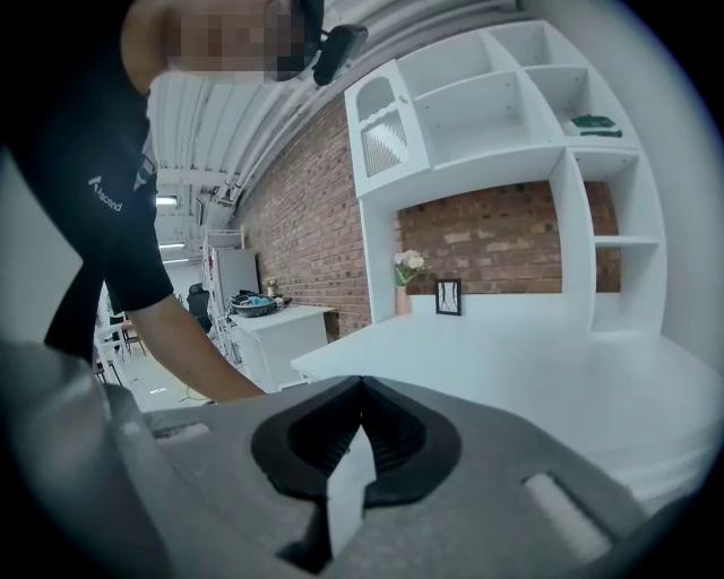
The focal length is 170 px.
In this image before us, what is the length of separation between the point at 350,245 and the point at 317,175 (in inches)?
29.34

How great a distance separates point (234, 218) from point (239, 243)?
41.94 inches

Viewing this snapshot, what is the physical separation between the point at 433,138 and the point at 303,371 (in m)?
1.05

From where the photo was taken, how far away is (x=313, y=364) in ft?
1.33

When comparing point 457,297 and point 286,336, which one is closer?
point 457,297

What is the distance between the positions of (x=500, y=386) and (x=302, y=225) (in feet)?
5.49

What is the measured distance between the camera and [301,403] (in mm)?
66

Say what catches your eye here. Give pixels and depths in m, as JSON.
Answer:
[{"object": "vase", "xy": [404, 297], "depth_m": 0.802}]

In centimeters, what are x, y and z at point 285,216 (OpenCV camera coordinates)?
(-81.8, -76.1, 167.1)

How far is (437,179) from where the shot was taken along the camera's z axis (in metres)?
0.51

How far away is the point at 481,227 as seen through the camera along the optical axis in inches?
25.29

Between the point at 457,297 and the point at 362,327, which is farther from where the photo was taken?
the point at 362,327

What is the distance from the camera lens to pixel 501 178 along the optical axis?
0.45 meters

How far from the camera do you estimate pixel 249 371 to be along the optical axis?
1.40m

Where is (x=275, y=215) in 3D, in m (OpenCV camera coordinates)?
(-1.030, -0.860, 1.826)

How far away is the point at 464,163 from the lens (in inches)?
15.90

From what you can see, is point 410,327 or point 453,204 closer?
point 410,327

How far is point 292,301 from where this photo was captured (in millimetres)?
1789
